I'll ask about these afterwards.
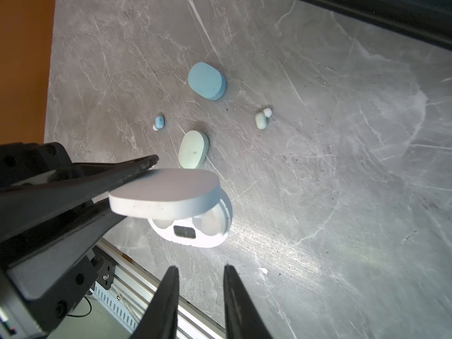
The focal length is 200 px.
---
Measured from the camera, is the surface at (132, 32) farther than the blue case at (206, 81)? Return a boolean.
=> True
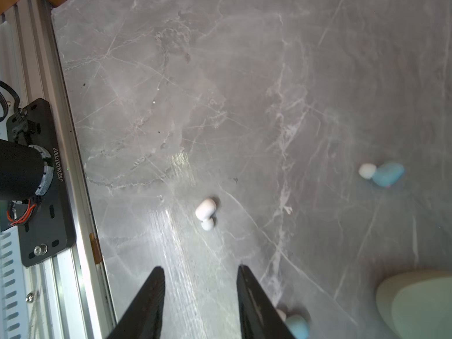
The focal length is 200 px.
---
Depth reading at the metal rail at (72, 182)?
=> 8.7 inches
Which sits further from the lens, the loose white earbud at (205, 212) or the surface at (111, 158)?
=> The surface at (111, 158)
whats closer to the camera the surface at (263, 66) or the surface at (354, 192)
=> The surface at (354, 192)
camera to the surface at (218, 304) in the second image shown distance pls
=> 7.1 inches
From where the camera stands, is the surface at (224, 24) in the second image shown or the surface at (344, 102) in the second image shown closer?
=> The surface at (344, 102) in the second image shown
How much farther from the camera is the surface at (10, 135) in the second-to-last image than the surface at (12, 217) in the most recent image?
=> 9.8 inches
